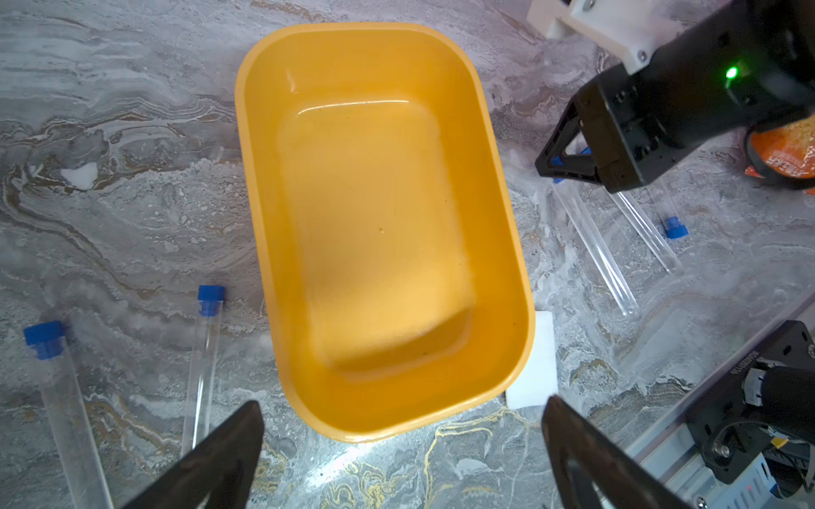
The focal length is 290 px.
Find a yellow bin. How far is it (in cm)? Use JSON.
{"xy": [394, 271], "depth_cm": 24.0}
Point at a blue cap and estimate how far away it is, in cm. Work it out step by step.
Pixel: (210, 292)
Edges: (211, 285), (211, 316)
Apparent size = 316 - 285 = 31 px
Physical size: about 2.0 cm
Distance = focal length * physical size / apparent size = 290 * 2.0 / 31 = 18.7 cm
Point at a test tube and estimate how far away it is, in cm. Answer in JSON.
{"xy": [77, 444], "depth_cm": 18.3}
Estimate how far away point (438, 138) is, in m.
0.260
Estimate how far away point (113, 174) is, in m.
0.207
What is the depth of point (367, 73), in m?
0.229
